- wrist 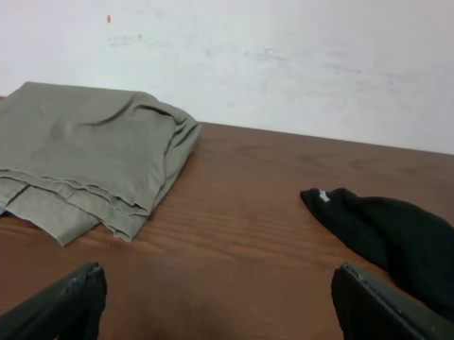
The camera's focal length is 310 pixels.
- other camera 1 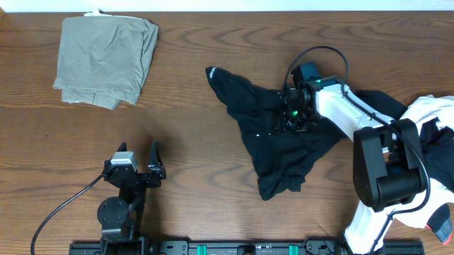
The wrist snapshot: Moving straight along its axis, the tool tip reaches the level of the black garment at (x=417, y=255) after 18.9 cm.
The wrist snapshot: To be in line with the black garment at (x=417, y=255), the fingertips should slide 21.5 cm to the right.
